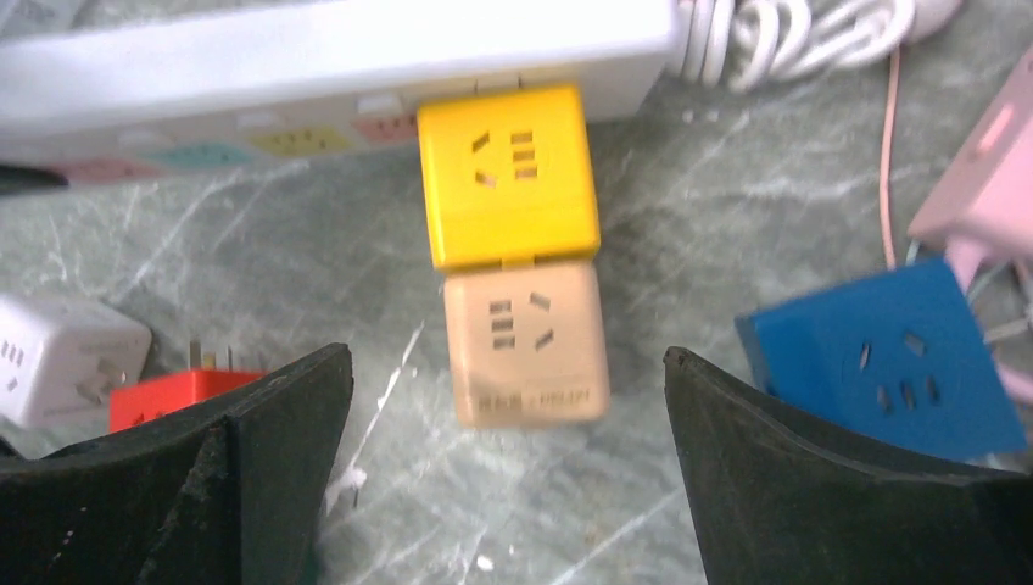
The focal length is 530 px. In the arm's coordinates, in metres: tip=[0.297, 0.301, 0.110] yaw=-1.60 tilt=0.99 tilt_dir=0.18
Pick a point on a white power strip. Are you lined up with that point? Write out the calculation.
White power strip: at (238, 88)
Where the gripper would land if lowered vertically: (539, 353)
Error right in the image ≈ -0.083 m
Error up in the image ≈ 0.084 m
Image right, in the arm's axes = (cos(yaw), sin(yaw)) = (cos(-1.60), sin(-1.60)) = (-0.029, -1.000)
Image up, in the arm's axes = (-sin(yaw), cos(yaw)) = (1.000, -0.029)
Move = error right × image right + error up × image up = -0.083 × (-0.029, -1.000) + 0.084 × (1.000, -0.029) = (0.086, 0.081) m
Target = tip + move = (0.297, 0.301) + (0.086, 0.081) = (0.383, 0.382) m
Distance to move = √(0.086² + 0.081²) = 0.118 m
Lined up (within 0.02 m)? 0.118 ≥ 0.02, so no
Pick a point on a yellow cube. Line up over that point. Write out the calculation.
Yellow cube: at (503, 143)
Where the gripper would land if lowered vertically: (539, 353)
Error right in the image ≈ -0.009 m
Error up in the image ≈ 0.071 m
Image right, in the arm's axes = (cos(yaw), sin(yaw)) = (cos(-1.60), sin(-1.60)) = (-0.029, -1.000)
Image up, in the arm's axes = (-sin(yaw), cos(yaw)) = (1.000, -0.029)
Move = error right × image right + error up × image up = -0.009 × (-0.029, -1.000) + 0.071 × (1.000, -0.029) = (0.071, 0.007) m
Target = tip + move = (0.297, 0.301) + (0.071, 0.007) = (0.368, 0.308) m
Distance to move = √(0.071² + 0.007²) = 0.071 m
Lined up to begin with (within 0.02 m)? 0.071 ≥ 0.02, so no
